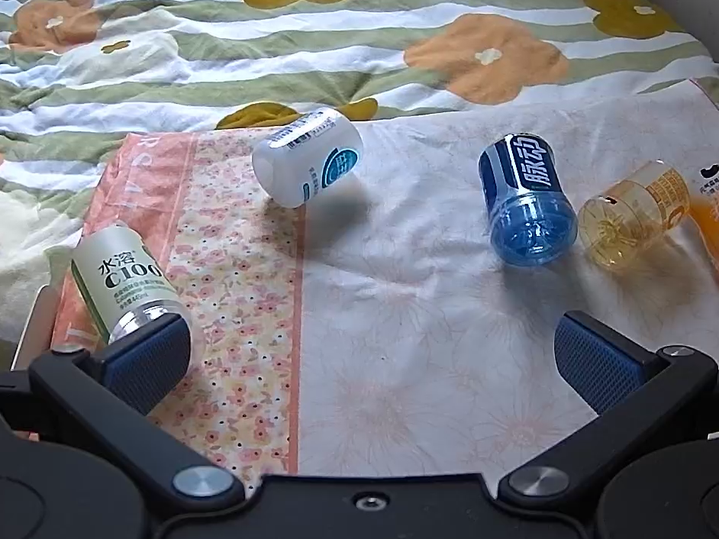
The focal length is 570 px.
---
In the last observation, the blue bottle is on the right.
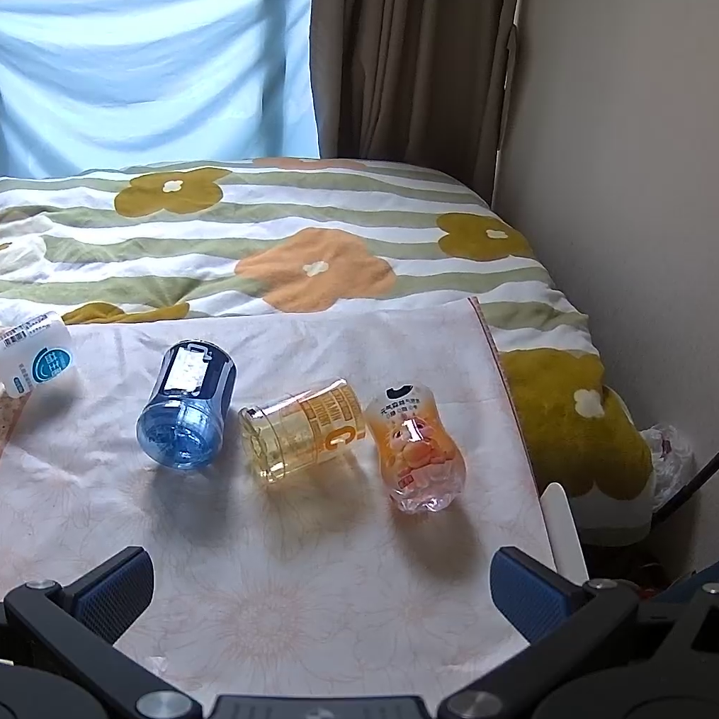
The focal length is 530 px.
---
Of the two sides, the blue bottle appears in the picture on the left.
